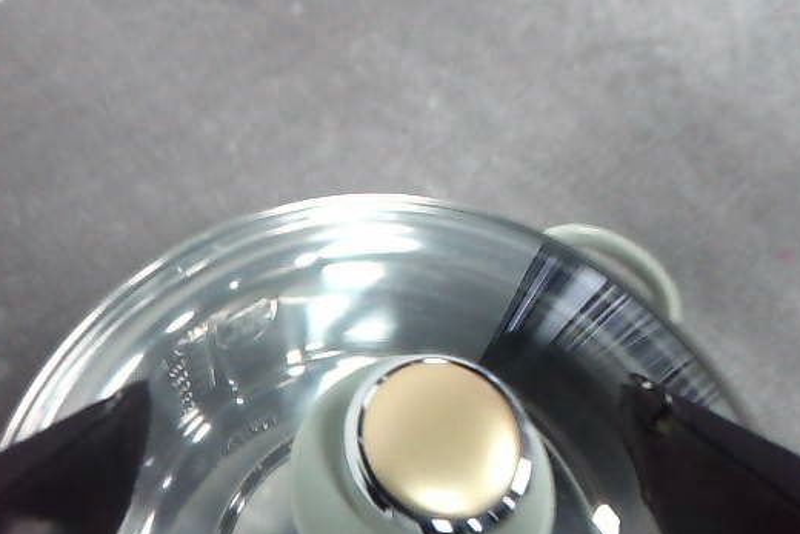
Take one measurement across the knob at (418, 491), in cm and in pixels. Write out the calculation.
True size ~ 7.0 cm
Edges: (293, 491), (553, 491)
Apparent size = 553 - 293 = 260 px
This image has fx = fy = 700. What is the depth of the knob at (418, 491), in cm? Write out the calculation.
Depth = focal length * true size / apparent size = 700 * 7.0 / 260 = 18.8 cm
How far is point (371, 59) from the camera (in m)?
0.558
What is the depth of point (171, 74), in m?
0.521
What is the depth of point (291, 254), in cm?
27.5
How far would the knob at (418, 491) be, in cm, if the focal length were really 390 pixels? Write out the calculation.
Depth = focal length * true size / apparent size = 390 * 7.0 / 260 = 10.5 cm
